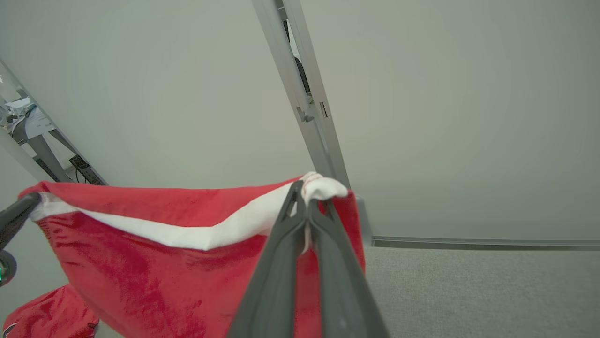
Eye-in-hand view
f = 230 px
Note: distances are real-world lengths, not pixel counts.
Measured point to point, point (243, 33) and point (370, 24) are 0.24 meters apart.
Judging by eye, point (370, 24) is 0.37 meters from the camera.
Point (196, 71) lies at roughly 0.52 meters from the camera.
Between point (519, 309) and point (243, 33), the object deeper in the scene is point (243, 33).
